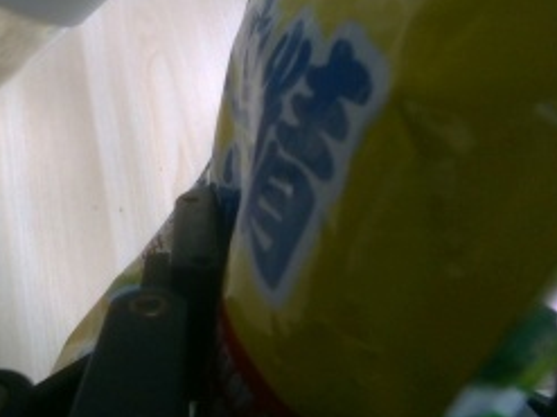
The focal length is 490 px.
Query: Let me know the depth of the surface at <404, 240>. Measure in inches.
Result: Close to 2.1 in.
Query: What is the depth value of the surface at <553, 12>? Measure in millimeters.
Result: About 45 mm from the camera.
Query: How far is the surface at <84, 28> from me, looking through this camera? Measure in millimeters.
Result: Its depth is about 247 mm.
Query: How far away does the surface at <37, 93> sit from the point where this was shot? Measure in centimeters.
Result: 20.7 cm.
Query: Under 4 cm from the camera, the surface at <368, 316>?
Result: No.
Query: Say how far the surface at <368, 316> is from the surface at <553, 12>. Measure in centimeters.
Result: Around 3.3 cm.
